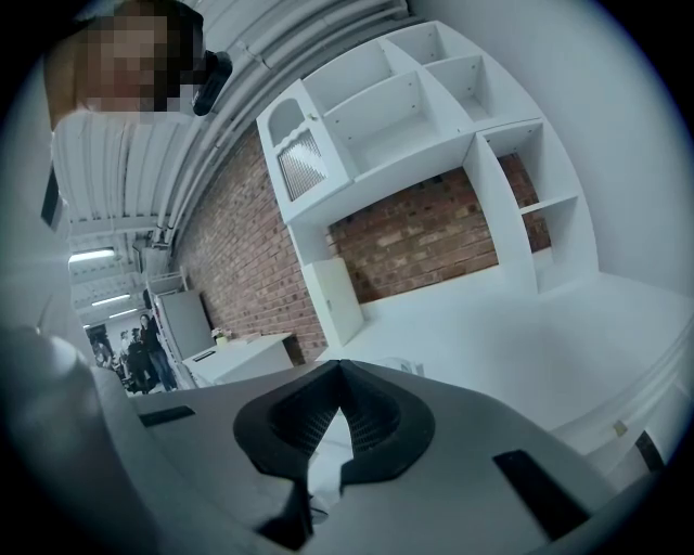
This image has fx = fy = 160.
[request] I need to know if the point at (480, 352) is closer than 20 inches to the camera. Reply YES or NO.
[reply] YES
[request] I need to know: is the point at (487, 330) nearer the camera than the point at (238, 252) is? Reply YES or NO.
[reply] YES
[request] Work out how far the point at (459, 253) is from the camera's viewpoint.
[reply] approx. 24.4 inches
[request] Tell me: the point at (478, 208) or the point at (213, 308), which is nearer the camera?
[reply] the point at (478, 208)
